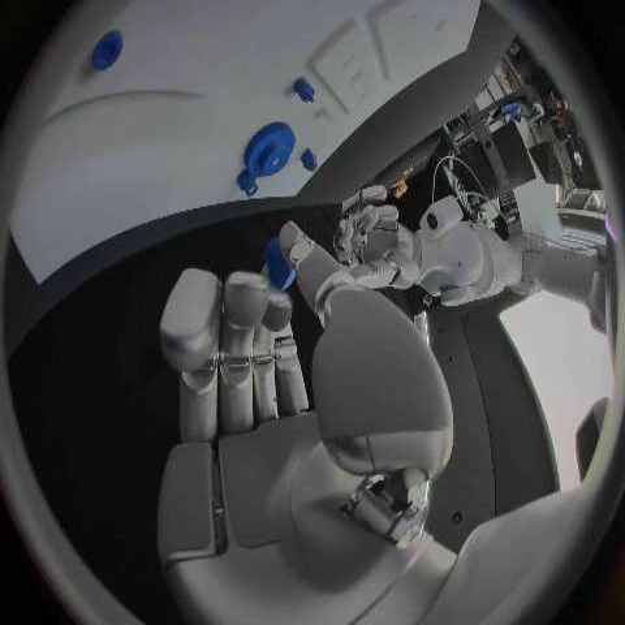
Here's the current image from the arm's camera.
Operator: Work out whether point 270,136 or point 412,166 is the more distant one.
A: point 270,136
B: point 412,166
Robot: B
Operator: In terms of depth, which comes first from the camera: point 382,123 or point 253,163?
A: point 253,163
B: point 382,123
Robot: A
Operator: I'd like to know how much farther point 431,333 is than point 167,176 from where the camera is.
A: 124 cm
B: 217 cm
Robot: B
Operator: depth from camera for point 160,210
A: 13 cm
B: 8 cm
Robot: A
Operator: What's the length of the vector from point 412,166 to point 382,123?
A: 86 cm
B: 215 cm
C: 54 cm
D: 136 cm
Robot: D
Operator: Between point 167,176 and point 431,333, what's the distance?
A: 128 cm
B: 195 cm
C: 298 cm
Robot: C
